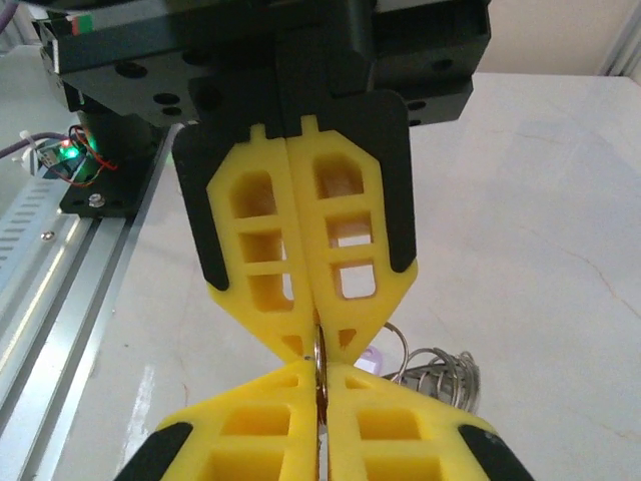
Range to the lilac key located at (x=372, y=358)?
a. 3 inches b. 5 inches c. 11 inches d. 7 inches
c.

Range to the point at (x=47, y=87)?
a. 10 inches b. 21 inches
b.

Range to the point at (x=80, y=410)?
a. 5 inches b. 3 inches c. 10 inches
c.

